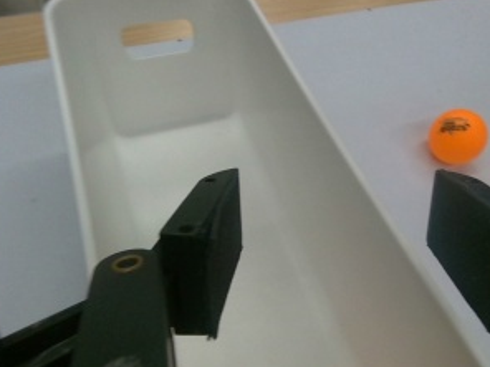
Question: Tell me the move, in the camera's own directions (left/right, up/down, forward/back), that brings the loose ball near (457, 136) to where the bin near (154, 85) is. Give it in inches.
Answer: left: 8.0in / up: 1.2in / back: 0.6in

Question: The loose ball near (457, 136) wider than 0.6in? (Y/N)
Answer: Y

